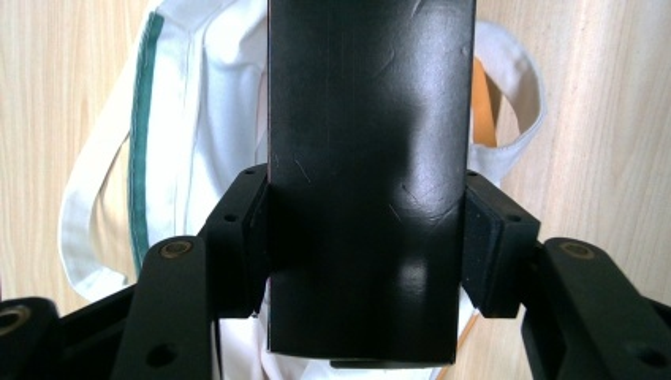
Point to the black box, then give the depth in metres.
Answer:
(367, 159), 0.091 metres

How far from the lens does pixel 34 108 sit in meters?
0.323

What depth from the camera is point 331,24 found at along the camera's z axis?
8.8cm

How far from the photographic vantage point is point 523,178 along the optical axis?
0.743 ft

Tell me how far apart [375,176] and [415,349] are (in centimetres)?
4.9

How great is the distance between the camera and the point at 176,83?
0.193 metres

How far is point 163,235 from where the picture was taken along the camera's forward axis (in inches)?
8.34

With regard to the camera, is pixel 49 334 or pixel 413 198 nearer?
pixel 49 334

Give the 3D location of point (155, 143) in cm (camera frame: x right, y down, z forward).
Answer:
(-10.1, -2.6, 19.3)

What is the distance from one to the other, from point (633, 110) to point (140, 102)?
289 mm

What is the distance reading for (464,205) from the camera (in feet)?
0.298

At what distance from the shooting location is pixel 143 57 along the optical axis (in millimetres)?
183

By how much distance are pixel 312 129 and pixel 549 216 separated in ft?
0.662

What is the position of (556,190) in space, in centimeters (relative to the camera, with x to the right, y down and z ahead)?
(14.4, 0.0, 22.3)

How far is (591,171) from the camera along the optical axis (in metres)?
0.217

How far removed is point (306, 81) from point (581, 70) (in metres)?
0.206

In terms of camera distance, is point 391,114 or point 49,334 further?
point 391,114

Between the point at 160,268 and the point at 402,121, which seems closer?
the point at 160,268
